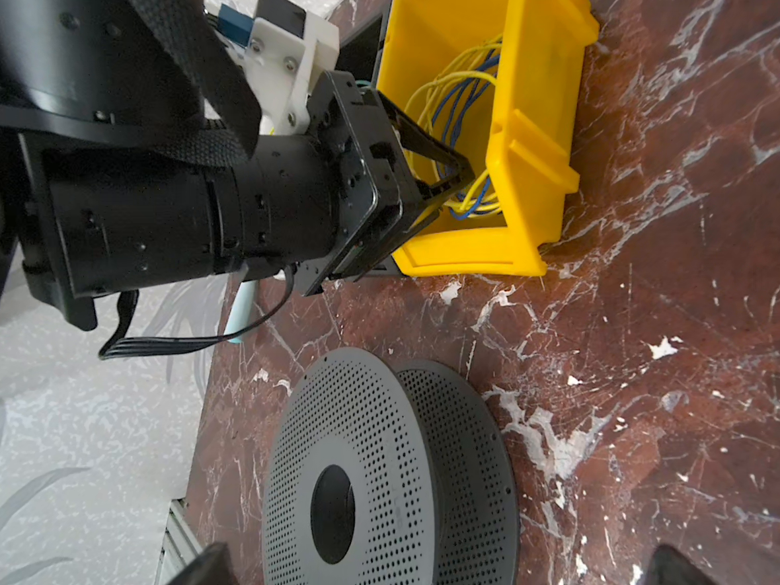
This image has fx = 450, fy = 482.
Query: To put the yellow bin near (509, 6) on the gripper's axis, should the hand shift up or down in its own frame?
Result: up
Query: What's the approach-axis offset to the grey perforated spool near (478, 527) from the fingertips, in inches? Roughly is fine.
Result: 5 in
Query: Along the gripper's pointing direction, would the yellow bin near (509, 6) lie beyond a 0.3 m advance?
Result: nope
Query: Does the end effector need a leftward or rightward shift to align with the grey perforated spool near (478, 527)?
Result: right
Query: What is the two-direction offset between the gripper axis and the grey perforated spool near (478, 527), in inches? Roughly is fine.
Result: 1 in to the right, 6 in down
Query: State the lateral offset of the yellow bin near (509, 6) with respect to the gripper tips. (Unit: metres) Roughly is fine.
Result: 0.04 m to the right
